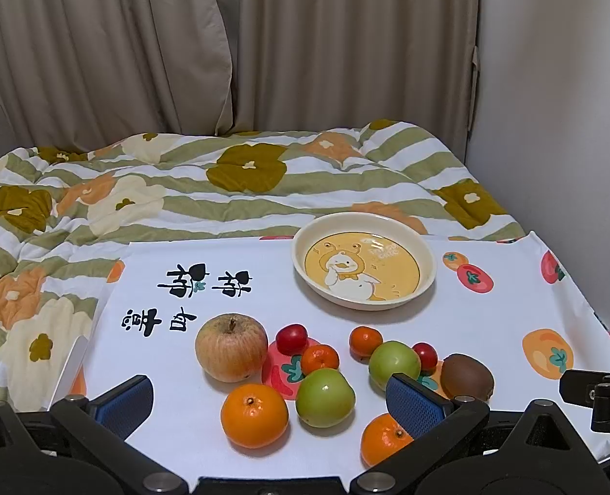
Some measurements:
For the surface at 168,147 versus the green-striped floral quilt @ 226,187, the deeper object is the surface at 168,147.
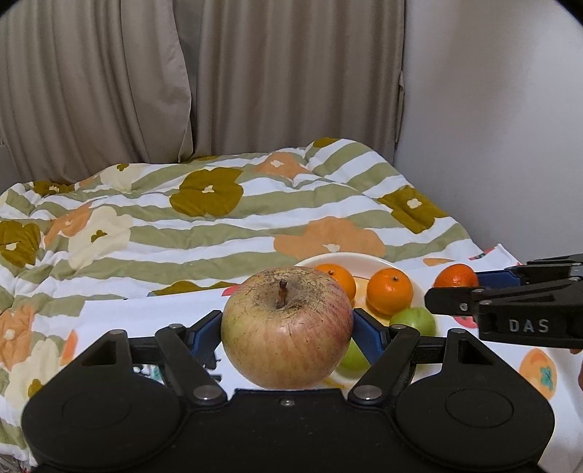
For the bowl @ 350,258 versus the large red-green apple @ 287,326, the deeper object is the bowl.
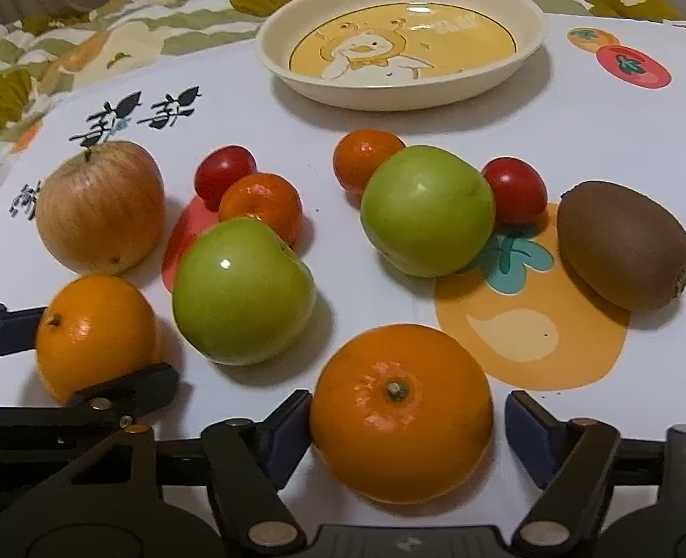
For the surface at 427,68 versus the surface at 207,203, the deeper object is the surface at 427,68.
